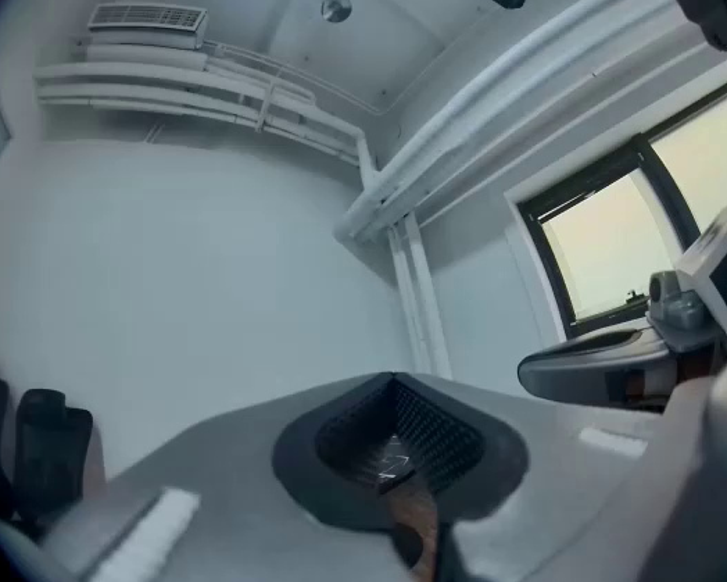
(1) What's the z-distance of point column 458, row 321 from the camera? Roughly is fine.
Solution: Roughly 4 feet from the viewpoint.
(2) What is the distance between the camera and point column 254, row 195? Roughly is fine.
Solution: 4 feet or so.
(3) I need to know: is point column 401, row 134 nearer the camera than point column 575, row 284 is?
Solution: No
(4) Any idea how far point column 458, row 321 is from point column 489, row 410? Roughly is fine.
Solution: Around 4 feet, point to point.
